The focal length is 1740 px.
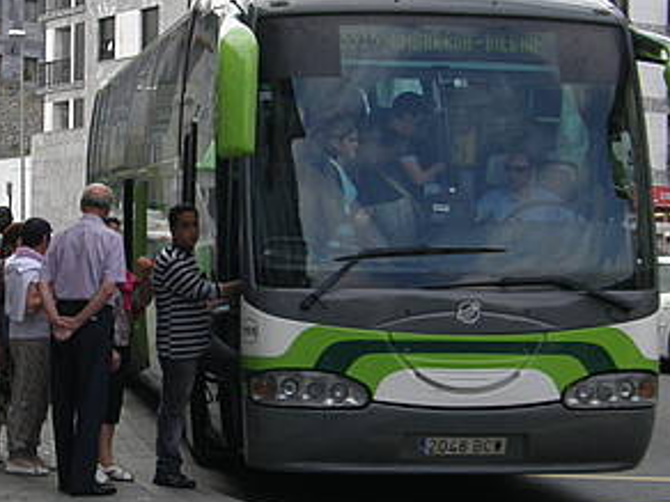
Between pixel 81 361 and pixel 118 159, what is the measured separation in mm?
8539

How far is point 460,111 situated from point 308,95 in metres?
0.92

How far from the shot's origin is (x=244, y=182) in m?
10.6

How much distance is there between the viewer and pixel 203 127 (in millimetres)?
12426

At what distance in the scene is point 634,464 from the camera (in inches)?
428

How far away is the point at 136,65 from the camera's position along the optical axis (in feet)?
60.8

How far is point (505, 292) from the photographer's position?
34.0ft

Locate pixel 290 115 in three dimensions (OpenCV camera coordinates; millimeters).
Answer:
(-272, -822, 10585)

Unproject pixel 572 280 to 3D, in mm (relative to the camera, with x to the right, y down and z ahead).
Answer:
(1403, 177, 10499)

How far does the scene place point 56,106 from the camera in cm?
6504

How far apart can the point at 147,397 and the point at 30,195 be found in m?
50.5

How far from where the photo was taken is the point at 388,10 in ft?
35.5

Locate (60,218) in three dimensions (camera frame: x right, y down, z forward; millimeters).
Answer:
(-9584, -1128, 60470)

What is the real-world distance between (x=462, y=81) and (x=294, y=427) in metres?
2.36

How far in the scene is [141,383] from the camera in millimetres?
18563

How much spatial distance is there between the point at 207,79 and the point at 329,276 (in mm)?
2596

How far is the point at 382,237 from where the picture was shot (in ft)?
34.1

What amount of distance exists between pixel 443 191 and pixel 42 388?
2.86 m
